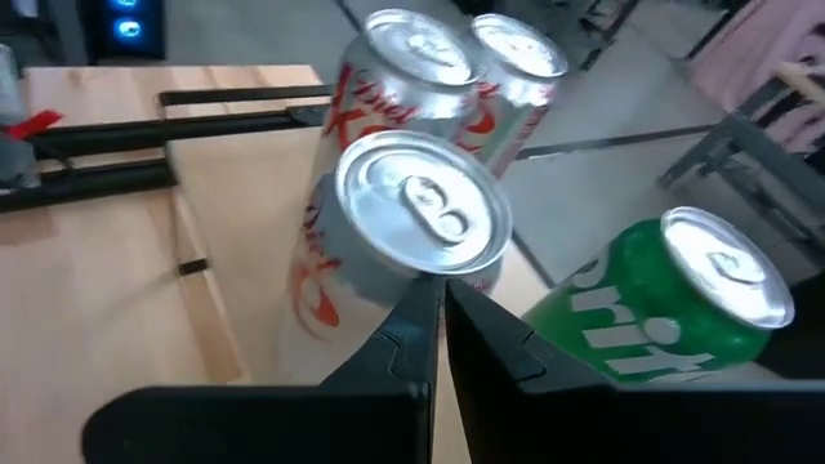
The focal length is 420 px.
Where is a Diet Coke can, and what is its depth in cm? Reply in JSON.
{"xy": [410, 71], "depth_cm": 16.7}
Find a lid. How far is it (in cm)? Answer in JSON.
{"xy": [426, 206], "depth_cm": 12.0}
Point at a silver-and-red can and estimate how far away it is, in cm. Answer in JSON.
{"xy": [522, 59], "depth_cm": 20.9}
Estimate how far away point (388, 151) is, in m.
0.132
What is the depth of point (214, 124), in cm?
44.6
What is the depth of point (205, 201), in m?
0.237
